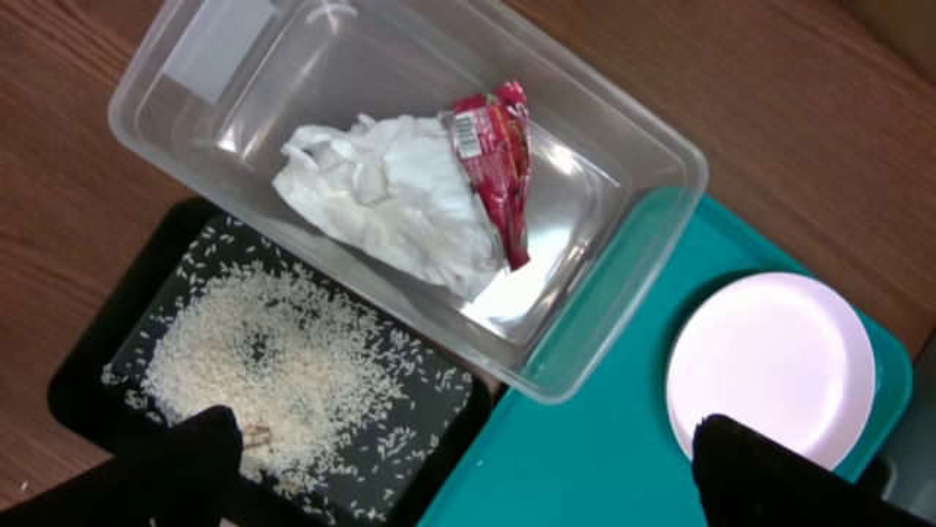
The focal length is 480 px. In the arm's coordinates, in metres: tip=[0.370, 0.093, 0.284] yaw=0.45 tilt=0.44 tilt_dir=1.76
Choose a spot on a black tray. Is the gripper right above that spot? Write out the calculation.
Black tray: at (89, 409)
Going straight down, the gripper lands at: (427, 295)
Gap right in the image ≈ -0.254 m
Gap up in the image ≈ -0.086 m
Image right, in the arm's axes = (cos(yaw), sin(yaw)) = (cos(0.45), sin(0.45)) = (0.900, 0.435)
Image up, in the arm's axes = (-sin(yaw), cos(yaw)) = (-0.435, 0.900)
Move = gap right × image right + gap up × image up = -0.254 × (0.900, 0.435) + (-0.086) × (-0.435, 0.900) = (-0.191, -0.188) m
Target = tip + move = (0.370, 0.093) + (-0.191, -0.188) = (0.179, -0.095) m
Length of the move = √((-0.191)² + (-0.188)²) = 0.268 m
Lined up (within 0.02 m)? 0.268 ≥ 0.02, so no
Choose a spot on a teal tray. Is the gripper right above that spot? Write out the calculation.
Teal tray: at (574, 463)
Going straight down, the gripper lands at: (427, 295)
Gap right in the image ≈ 0.124 m
Gap up in the image ≈ -0.143 m
Image right, in the arm's axes = (cos(yaw), sin(yaw)) = (cos(0.45), sin(0.45)) = (0.900, 0.435)
Image up, in the arm's axes = (-sin(yaw), cos(yaw)) = (-0.435, 0.900)
Move = gap right × image right + gap up × image up = 0.124 × (0.900, 0.435) + (-0.143) × (-0.435, 0.900) = (0.174, -0.075) m
Target = tip + move = (0.370, 0.093) + (0.174, -0.075) = (0.544, 0.018) m
Length of the move = √(0.174² + (-0.075)²) = 0.189 m
Lined up (within 0.02 m)? 0.189 ≥ 0.02, so no
